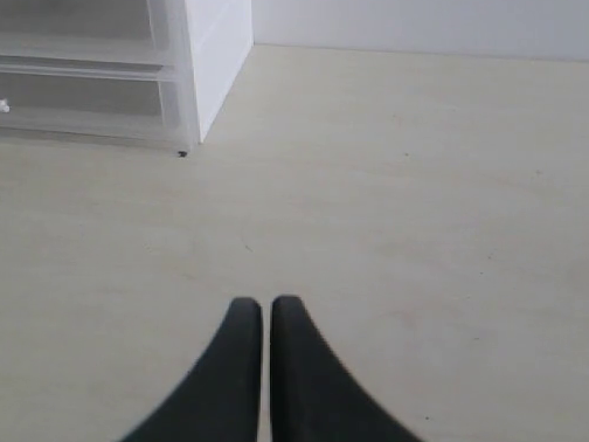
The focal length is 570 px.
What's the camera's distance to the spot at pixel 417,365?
About 12.7 inches from the camera.
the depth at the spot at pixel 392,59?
Maybe 25.4 inches.
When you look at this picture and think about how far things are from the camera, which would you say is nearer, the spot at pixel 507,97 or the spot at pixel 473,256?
The spot at pixel 473,256 is closer to the camera.
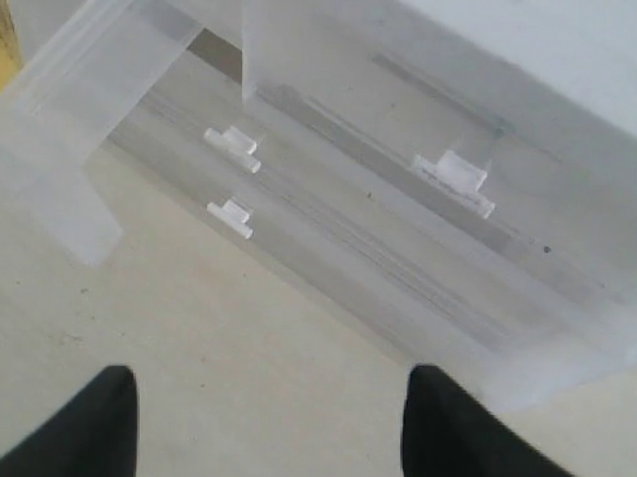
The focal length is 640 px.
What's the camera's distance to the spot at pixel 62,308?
About 14.2 inches from the camera.
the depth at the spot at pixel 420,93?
Maybe 7.8 inches.
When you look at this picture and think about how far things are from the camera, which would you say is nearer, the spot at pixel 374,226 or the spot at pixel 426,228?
The spot at pixel 426,228 is closer to the camera.
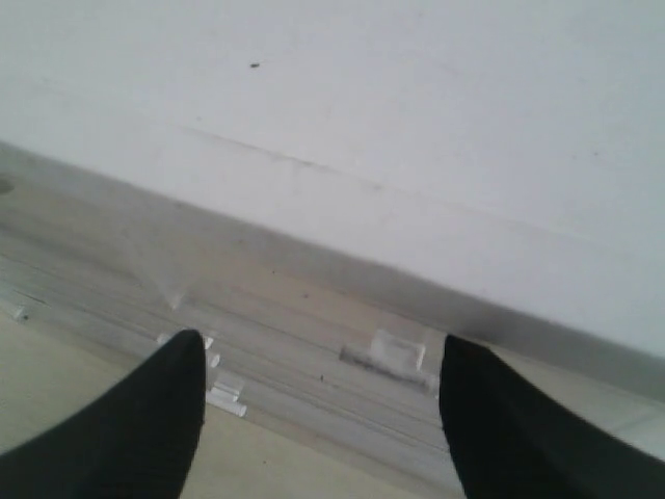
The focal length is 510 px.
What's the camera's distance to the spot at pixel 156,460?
About 3.4 inches from the camera.
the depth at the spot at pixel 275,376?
Maybe 8.8 inches.
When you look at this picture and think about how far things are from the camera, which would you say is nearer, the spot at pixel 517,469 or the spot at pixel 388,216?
The spot at pixel 517,469 is closer to the camera.
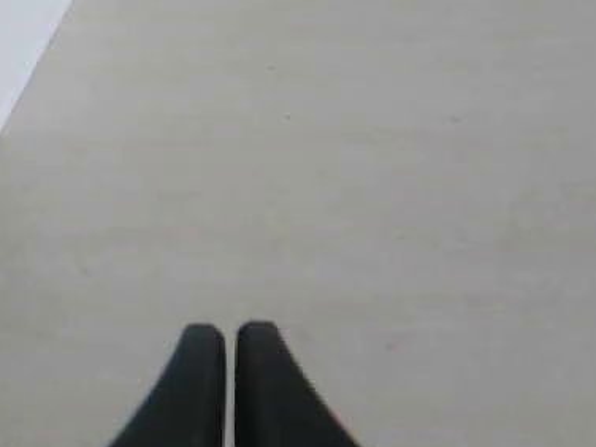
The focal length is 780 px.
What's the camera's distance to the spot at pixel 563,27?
About 22.7 inches from the camera.
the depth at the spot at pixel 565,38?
Maybe 22.1 inches.
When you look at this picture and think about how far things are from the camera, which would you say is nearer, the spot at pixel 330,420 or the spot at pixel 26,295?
The spot at pixel 330,420 is closer to the camera.
